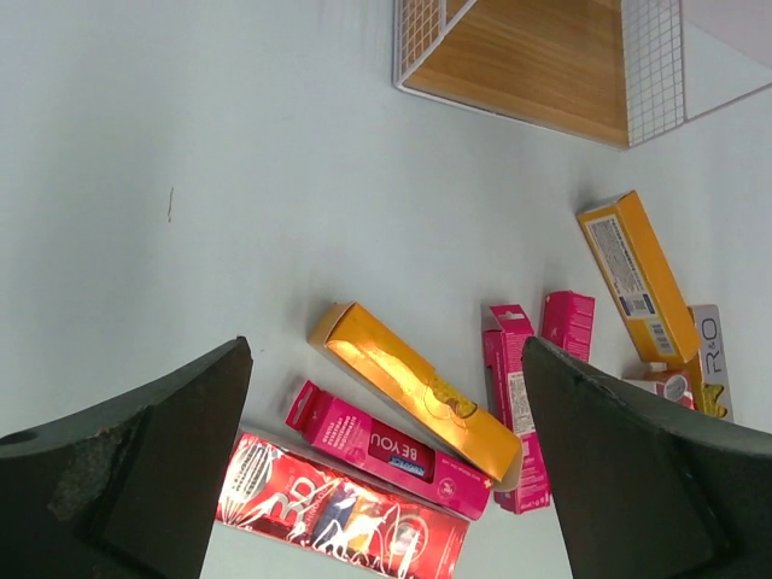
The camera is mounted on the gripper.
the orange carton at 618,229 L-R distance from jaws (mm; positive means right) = +235
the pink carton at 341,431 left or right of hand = left
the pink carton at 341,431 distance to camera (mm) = 340
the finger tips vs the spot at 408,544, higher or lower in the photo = higher
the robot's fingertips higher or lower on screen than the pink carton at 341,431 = higher
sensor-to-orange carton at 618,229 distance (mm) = 477
